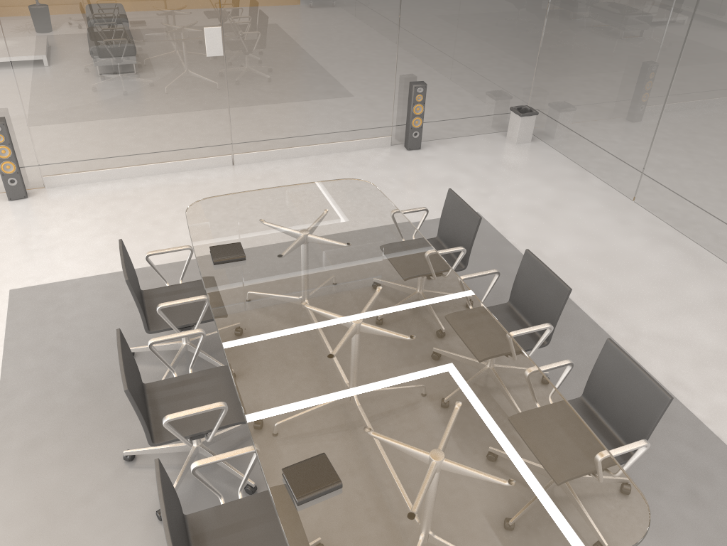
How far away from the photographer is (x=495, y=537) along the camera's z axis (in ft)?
7.33

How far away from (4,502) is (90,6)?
12.6 ft

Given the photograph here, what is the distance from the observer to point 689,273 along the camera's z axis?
5.00 m

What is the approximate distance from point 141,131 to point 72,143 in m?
0.60

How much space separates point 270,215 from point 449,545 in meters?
2.44

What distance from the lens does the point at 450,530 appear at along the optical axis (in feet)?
7.37

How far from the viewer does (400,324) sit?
125 inches

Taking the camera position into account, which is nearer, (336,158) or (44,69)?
(44,69)

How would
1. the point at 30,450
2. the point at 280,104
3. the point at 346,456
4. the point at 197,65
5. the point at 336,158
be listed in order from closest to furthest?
the point at 346,456 → the point at 30,450 → the point at 197,65 → the point at 280,104 → the point at 336,158

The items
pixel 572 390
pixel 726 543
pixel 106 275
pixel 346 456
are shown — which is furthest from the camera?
pixel 106 275

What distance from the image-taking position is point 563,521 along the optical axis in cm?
230

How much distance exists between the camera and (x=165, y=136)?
19.2ft

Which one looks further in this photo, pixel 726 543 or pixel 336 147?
pixel 336 147

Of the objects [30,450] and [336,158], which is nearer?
[30,450]

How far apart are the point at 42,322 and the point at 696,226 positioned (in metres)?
5.15

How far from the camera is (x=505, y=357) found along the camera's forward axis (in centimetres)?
302

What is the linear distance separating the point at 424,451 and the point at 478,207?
3568 mm

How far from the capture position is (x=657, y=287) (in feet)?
15.8

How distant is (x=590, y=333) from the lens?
433 centimetres

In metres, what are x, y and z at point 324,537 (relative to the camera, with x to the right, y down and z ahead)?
(-0.14, 0.93, 2.20)

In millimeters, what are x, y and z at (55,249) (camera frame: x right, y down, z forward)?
(-2401, -180, 4901)

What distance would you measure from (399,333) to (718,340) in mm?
2573

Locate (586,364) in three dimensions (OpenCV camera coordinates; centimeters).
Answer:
(144, 59, 407)
